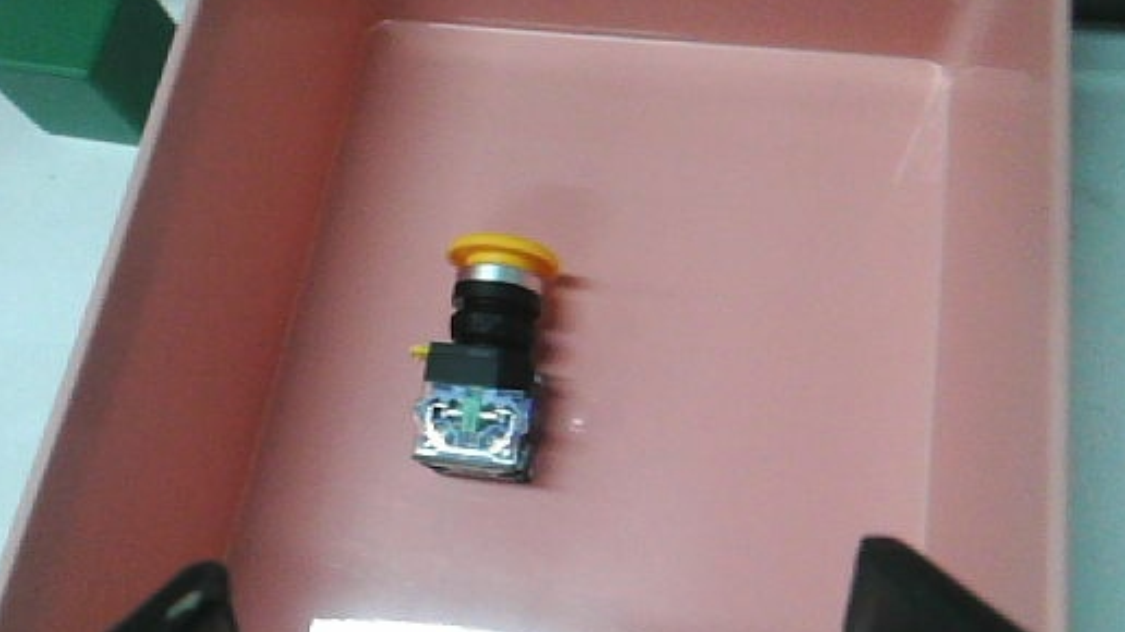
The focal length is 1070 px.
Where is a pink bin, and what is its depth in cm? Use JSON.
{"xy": [751, 75], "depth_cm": 38.8}
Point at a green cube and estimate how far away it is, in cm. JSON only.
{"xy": [73, 42], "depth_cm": 37.4}
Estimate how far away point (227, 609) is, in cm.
10.8
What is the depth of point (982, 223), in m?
0.32
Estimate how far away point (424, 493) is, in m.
0.35
